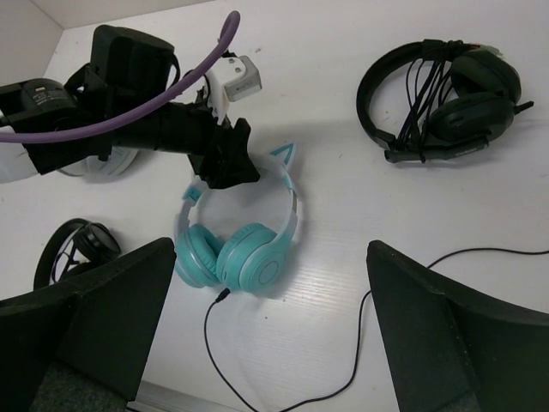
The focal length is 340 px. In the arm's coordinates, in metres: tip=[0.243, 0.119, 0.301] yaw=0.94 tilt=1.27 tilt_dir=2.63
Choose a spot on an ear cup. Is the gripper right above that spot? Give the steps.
Ear cup: at (197, 246)
Going straight down, the gripper lands at: (362, 304)
Error right in the image ~ -0.182 m
Error up in the image ~ 0.066 m
Image right, in the arm's axes = (cos(yaw), sin(yaw)) = (cos(0.94), sin(0.94)) = (0.590, 0.808)
Image up, in the arm's axes = (-sin(yaw), cos(yaw)) = (-0.808, 0.590)
Move = error right * image right + error up * image up = -0.182 * (0.590, 0.808) + 0.066 * (-0.808, 0.590) = (-0.161, -0.108) m
Target = tip + move = (0.243, 0.119) + (-0.161, -0.108) = (0.082, 0.011) m
Distance to move = sqrt((-0.161)**2 + (-0.108)**2) = 0.194 m
Lined up (within 0.02 m)? 0.194 >= 0.02, so no
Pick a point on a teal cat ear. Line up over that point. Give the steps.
Teal cat ear: at (285, 154)
Going straight down, the gripper lands at: (362, 304)
Error right in the image ~ -0.087 m
Error up in the image ~ 0.202 m
Image right, in the arm's axes = (cos(yaw), sin(yaw)) = (cos(0.94), sin(0.94)) = (0.590, 0.808)
Image up, in the arm's axes = (-sin(yaw), cos(yaw)) = (-0.808, 0.590)
Move = error right * image right + error up * image up = -0.087 * (0.590, 0.808) + 0.202 * (-0.808, 0.590) = (-0.215, 0.049) m
Target = tip + move = (0.243, 0.119) + (-0.215, 0.049) = (0.028, 0.168) m
Distance to move = sqrt((-0.215)**2 + 0.049**2) = 0.221 m
Lined up before the move (within 0.02 m)? 0.221 >= 0.02, so no
